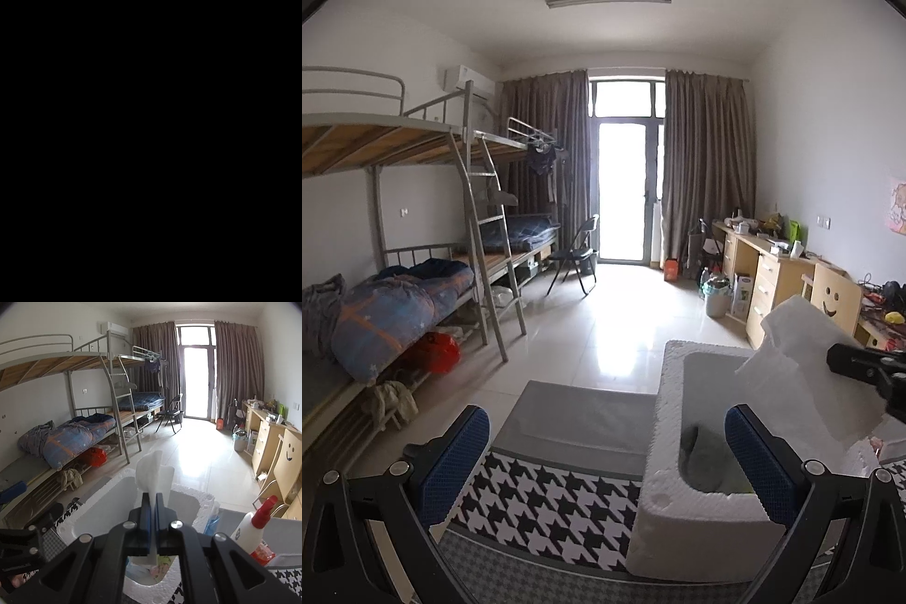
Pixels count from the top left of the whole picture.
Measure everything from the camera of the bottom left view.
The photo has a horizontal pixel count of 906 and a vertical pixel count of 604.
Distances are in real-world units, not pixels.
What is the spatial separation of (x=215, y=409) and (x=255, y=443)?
1.642 m

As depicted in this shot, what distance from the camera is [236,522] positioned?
30.0cm

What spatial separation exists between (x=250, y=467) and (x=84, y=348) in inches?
135.00

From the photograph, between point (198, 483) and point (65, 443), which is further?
point (198, 483)

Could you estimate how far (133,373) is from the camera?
3538mm

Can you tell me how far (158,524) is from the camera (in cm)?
8.1

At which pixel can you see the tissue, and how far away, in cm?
(153, 472), 13.3 cm

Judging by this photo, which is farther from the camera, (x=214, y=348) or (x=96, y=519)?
(x=214, y=348)

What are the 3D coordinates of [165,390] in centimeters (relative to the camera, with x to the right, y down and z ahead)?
(36.9, -159.4, 335.4)

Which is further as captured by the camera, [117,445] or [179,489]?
[117,445]

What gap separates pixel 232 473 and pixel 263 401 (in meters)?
2.282

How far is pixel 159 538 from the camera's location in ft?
0.232

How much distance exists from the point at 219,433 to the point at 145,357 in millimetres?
2139

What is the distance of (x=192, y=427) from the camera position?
3.084 metres

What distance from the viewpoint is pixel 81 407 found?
237.7 cm

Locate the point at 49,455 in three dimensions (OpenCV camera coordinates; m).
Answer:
(-0.893, 0.007, 1.029)

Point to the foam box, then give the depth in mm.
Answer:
(202,499), 193 mm

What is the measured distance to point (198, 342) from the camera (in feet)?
8.635

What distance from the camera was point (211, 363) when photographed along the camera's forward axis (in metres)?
2.775
